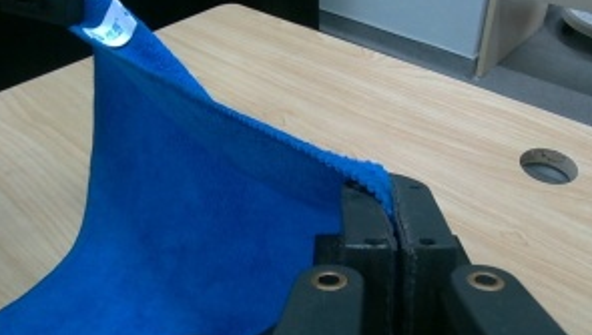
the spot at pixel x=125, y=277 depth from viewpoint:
12.4 in
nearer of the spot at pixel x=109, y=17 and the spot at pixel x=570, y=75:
The spot at pixel x=109, y=17
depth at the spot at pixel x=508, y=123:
16.6 in
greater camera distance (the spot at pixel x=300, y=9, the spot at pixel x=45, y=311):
The spot at pixel x=300, y=9
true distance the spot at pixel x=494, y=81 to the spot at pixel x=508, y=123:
50.2 in
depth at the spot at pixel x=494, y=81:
61.2 in
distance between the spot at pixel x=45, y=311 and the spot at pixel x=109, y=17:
7.9 in
